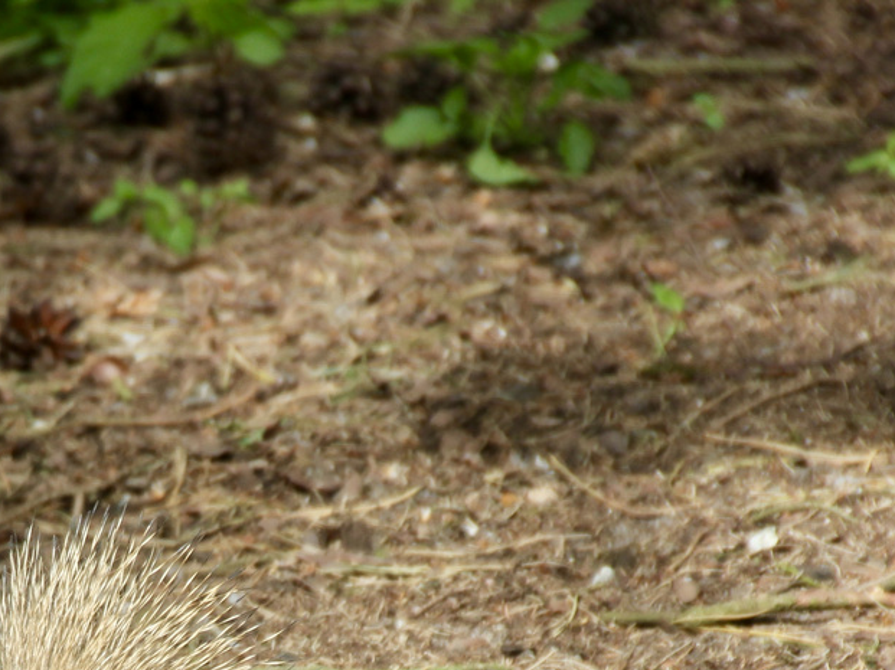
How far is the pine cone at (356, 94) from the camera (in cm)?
1304.7
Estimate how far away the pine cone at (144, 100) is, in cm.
1308.6
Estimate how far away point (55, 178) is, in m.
12.328
